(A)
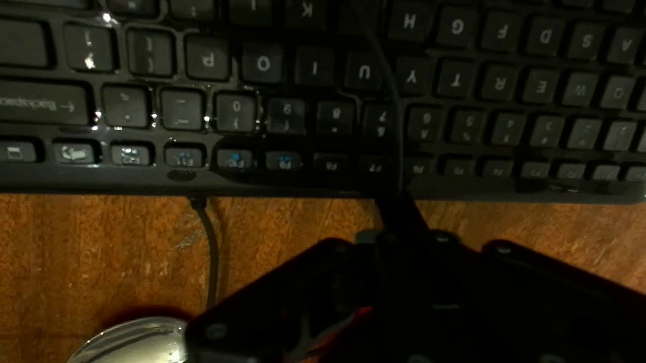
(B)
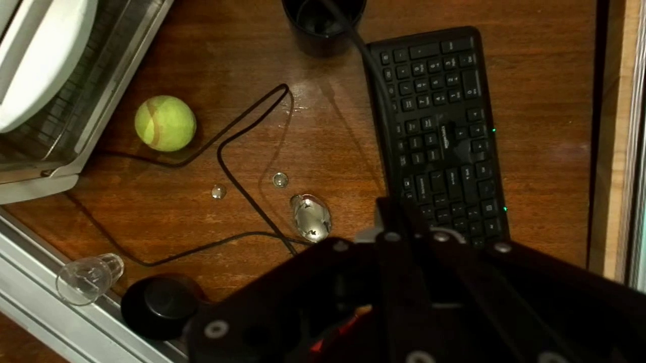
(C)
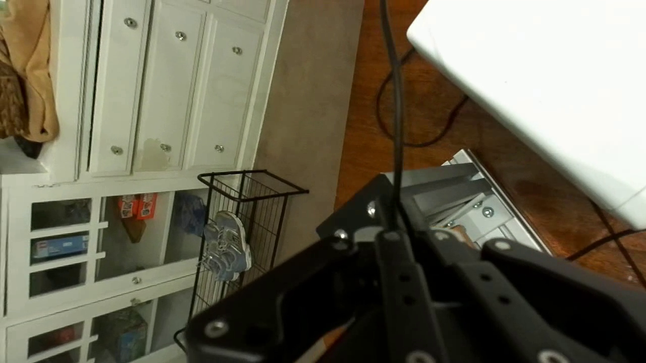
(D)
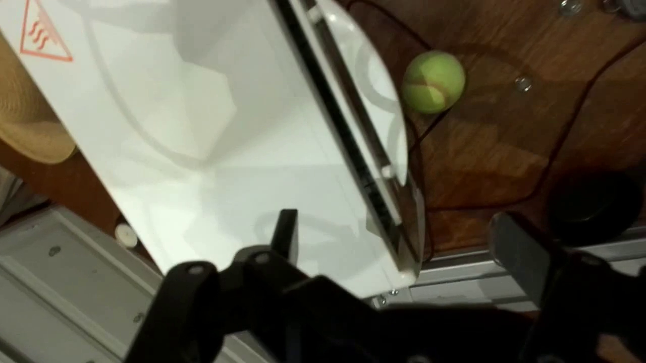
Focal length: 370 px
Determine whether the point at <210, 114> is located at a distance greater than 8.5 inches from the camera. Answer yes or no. yes
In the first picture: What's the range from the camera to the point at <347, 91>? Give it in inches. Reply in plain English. Around 5.6 inches.
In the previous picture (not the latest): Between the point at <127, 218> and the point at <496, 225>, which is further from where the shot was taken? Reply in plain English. Farther: the point at <127, 218>
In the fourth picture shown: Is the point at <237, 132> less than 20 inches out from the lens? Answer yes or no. yes
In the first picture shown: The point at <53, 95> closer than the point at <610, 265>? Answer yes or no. yes
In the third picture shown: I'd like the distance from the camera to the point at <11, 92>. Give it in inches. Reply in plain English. 43.7 inches from the camera.
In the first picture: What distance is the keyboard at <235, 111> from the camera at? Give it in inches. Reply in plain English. I'd say 5.4 inches.
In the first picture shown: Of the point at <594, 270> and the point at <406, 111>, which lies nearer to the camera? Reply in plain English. Should be the point at <406, 111>.
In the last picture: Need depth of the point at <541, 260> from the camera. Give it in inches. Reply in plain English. 5.0 inches or so.
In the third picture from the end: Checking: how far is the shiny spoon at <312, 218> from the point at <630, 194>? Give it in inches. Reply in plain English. ~16.3 inches
